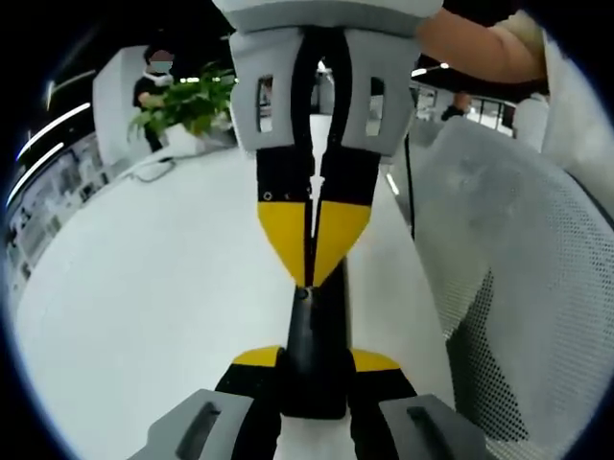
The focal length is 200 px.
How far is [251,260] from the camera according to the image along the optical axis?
207 mm

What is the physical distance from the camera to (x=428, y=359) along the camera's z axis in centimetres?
12.0

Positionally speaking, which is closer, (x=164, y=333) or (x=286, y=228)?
(x=286, y=228)

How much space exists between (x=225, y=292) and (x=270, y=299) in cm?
4.5

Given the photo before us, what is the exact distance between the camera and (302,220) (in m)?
0.088

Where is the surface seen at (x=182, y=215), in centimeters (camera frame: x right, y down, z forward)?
(-21.8, -4.7, 27.7)

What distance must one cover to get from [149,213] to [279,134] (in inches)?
14.90

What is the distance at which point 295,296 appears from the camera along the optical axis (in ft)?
0.523

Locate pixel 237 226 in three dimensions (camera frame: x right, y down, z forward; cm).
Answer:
(-10.2, -2.2, 24.9)

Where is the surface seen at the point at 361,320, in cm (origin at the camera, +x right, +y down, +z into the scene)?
(3.6, 6.1, 15.2)

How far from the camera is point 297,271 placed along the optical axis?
10.3cm

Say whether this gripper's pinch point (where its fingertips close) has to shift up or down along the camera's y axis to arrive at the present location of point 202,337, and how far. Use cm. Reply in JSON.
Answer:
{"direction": "down", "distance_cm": 3.0}

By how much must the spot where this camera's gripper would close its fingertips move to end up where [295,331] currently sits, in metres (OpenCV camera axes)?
(-0.013, 0.012, 0.011)

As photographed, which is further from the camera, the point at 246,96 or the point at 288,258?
the point at 288,258

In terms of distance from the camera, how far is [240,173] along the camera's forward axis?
38.3 centimetres

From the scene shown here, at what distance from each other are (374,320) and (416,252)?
0.102 m

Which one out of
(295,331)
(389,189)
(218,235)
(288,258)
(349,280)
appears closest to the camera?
(288,258)

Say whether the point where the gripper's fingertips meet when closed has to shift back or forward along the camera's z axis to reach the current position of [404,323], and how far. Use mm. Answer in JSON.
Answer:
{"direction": "forward", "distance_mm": 23}

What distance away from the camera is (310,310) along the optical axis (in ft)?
0.475

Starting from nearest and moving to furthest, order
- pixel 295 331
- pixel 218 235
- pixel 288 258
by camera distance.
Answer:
pixel 288 258 < pixel 295 331 < pixel 218 235

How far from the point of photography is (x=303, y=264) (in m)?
0.099

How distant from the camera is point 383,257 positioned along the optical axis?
0.204m

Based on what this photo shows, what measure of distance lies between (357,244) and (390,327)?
100mm

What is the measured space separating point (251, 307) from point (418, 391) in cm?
15.2

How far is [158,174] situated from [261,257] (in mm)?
543

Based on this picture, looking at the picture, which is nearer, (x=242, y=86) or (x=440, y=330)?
(x=242, y=86)

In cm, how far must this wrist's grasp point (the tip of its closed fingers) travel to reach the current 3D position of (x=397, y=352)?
7.1
